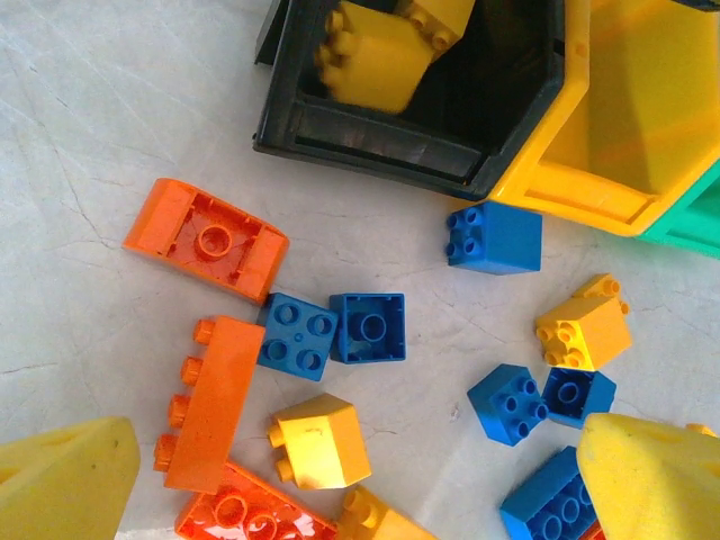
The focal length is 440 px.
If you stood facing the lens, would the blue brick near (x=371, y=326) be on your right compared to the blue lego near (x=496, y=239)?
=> yes
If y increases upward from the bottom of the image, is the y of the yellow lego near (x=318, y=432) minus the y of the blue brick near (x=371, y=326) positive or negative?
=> negative
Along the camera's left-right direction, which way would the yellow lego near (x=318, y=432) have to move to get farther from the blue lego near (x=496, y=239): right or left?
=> left
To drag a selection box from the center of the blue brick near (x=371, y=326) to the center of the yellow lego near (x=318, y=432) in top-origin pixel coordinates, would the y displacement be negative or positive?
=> positive
